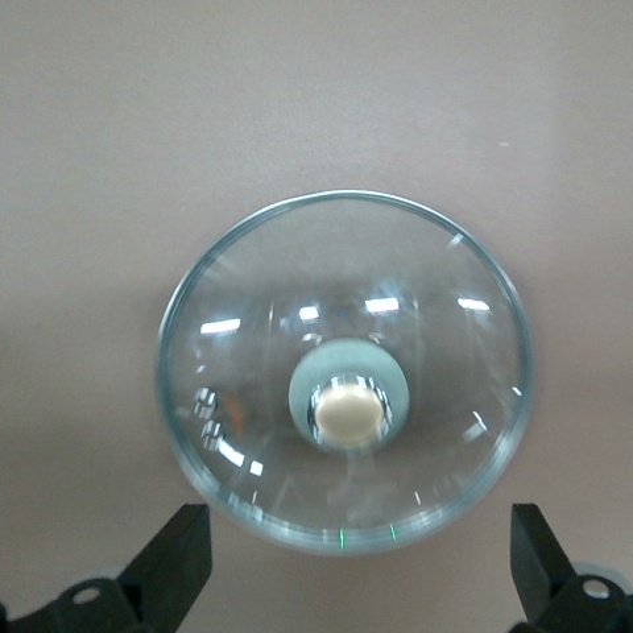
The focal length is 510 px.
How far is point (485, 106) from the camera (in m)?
0.314
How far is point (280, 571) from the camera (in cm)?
36.2
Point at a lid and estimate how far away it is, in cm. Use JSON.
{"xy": [232, 292], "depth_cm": 32.1}
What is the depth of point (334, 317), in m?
0.330
